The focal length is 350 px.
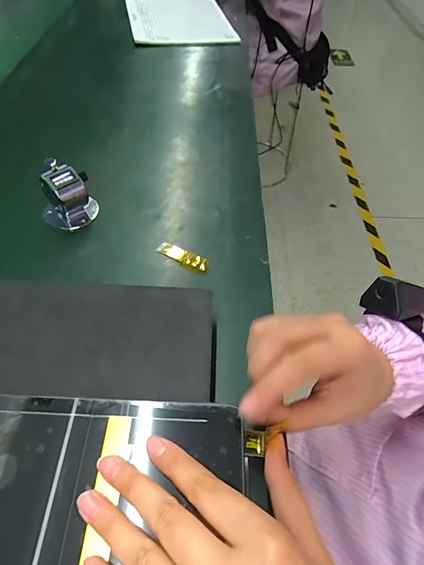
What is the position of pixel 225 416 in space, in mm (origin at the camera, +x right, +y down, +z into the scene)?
(9, 83, 219)

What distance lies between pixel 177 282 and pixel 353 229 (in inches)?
53.62

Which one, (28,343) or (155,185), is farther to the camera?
(155,185)

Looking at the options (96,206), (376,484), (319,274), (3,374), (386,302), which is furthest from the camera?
(319,274)

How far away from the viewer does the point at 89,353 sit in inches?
9.77

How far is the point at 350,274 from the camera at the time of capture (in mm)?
1311

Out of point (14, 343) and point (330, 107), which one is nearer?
point (14, 343)

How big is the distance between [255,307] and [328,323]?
0.289ft

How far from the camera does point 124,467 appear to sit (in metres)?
0.189

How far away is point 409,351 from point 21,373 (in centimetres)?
27.9

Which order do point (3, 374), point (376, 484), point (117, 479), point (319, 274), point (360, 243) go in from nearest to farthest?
point (117, 479) → point (3, 374) → point (376, 484) → point (319, 274) → point (360, 243)

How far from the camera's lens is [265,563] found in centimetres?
13.9

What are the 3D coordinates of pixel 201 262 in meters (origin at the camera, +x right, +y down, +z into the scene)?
(-0.010, -0.019, 0.342)

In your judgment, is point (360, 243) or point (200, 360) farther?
point (360, 243)

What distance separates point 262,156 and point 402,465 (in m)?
1.597

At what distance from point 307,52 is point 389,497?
4.062 feet

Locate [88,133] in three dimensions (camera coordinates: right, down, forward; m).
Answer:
(-0.165, -0.200, 0.473)

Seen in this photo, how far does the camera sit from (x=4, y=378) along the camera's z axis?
239 mm

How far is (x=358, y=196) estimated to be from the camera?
1.671 metres

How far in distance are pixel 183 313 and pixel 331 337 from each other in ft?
0.362

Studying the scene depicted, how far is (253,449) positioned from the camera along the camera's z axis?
0.212 meters

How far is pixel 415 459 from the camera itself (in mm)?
305

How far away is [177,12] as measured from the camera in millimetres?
814
